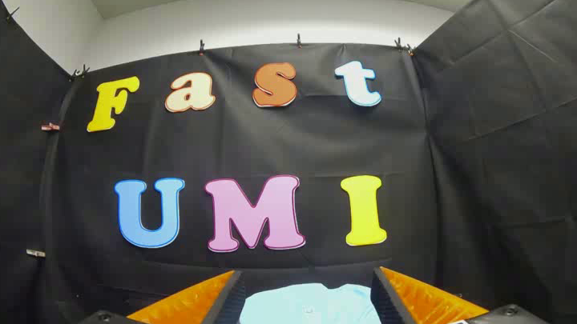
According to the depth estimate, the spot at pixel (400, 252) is 87.4 cm from the camera.
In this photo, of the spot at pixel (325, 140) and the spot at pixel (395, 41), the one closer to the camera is the spot at pixel (325, 140).
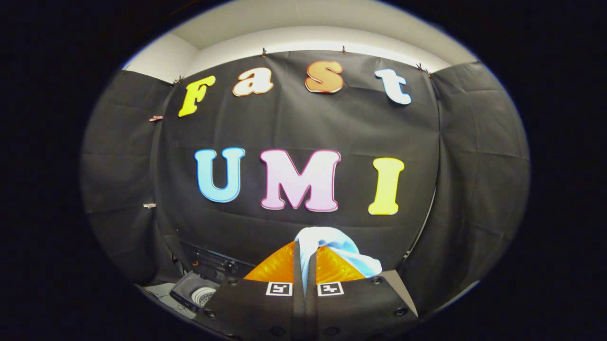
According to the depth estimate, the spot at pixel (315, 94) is 64.2 cm from the camera.
